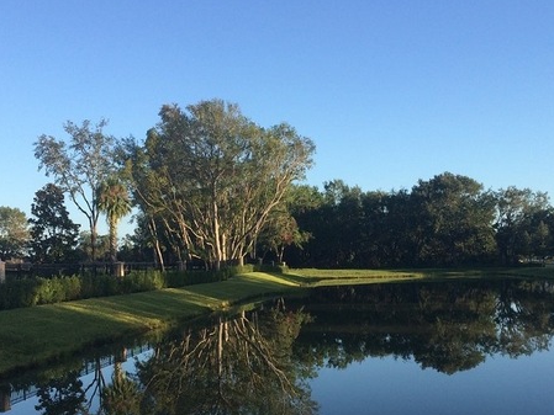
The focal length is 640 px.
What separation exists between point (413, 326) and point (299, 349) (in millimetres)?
7041

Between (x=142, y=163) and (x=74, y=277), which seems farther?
(x=142, y=163)

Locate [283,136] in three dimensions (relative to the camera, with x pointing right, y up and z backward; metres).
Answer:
(0.57, 6.64, -59.18)

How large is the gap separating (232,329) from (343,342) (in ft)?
19.4

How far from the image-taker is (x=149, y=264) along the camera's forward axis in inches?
2521

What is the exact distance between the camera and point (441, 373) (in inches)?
609

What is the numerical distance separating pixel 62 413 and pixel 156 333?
1272cm

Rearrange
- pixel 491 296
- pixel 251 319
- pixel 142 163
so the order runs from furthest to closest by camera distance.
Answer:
pixel 142 163 → pixel 491 296 → pixel 251 319

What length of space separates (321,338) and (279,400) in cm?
1003

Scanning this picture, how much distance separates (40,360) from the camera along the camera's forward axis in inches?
701

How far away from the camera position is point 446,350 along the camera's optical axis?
19006 mm

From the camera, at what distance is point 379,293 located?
46.4m

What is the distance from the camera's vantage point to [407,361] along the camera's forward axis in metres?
17.3

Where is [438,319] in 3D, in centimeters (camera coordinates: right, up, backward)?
(699, -486, -2745)

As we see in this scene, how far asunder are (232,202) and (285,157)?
456 inches

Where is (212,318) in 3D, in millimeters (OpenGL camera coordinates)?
(-3087, -5337, -30525)

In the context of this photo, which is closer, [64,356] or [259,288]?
[64,356]

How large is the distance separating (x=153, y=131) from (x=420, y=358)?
48.7m

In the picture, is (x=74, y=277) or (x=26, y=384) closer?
(x=26, y=384)

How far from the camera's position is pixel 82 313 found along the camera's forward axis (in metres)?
26.1

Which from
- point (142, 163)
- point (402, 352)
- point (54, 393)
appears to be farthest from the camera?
point (142, 163)

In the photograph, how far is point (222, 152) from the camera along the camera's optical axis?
185ft

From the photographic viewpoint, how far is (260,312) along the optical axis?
3359 centimetres
